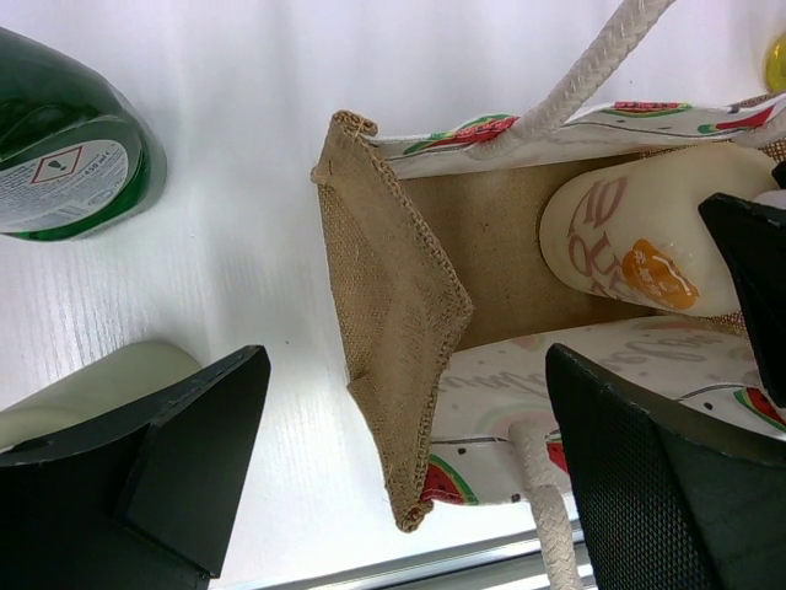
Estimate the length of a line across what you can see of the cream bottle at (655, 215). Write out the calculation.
Actual size ≈ 7.1 cm
Edges: (636, 302), (670, 152)
Size in pixels = √((670 − 636)² + (302 − 152)²) = 154 px
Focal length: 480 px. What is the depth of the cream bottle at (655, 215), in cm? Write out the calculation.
Depth = focal length × actual size / size in pixels = 480 × 7.1 / 154 = 22.1 cm
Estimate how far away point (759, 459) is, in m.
0.062
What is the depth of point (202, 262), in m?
0.273
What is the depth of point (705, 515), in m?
0.067
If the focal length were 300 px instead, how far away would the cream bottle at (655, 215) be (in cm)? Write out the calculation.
Depth = focal length × actual size / size in pixels = 300 × 7.1 / 154 = 13.8 cm
